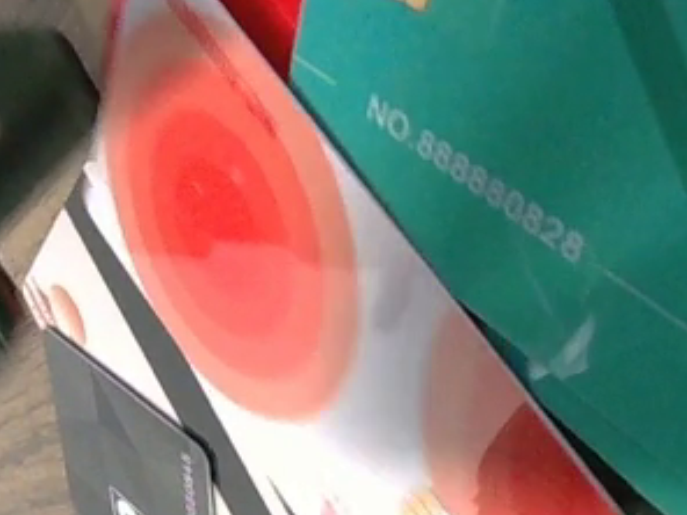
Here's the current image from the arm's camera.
point x=31, y=226 depth (from camera)	170 millimeters
point x=391, y=263 depth (from camera)	97 millimeters
point x=226, y=295 depth (from camera)	124 millimeters
point x=560, y=353 depth (from camera)	82 millimeters
point x=179, y=383 depth (from camera)	145 millimeters
point x=302, y=411 depth (from camera)	119 millimeters
direct distance point x=179, y=383–point x=560, y=353	79 millimeters
